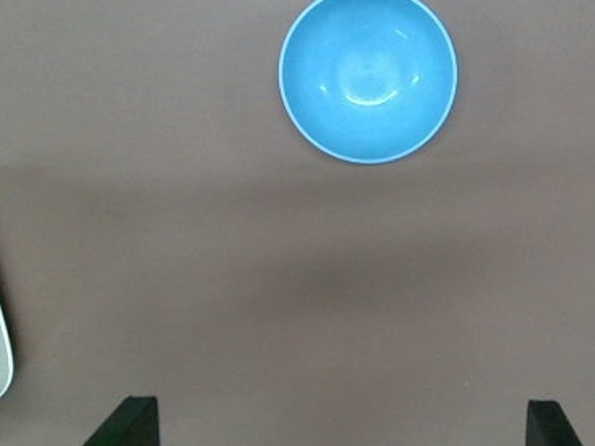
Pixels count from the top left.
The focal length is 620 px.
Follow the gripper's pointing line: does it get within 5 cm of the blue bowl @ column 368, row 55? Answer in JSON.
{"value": false}

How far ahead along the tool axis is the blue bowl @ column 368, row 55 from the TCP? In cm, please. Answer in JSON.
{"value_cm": 34.9}

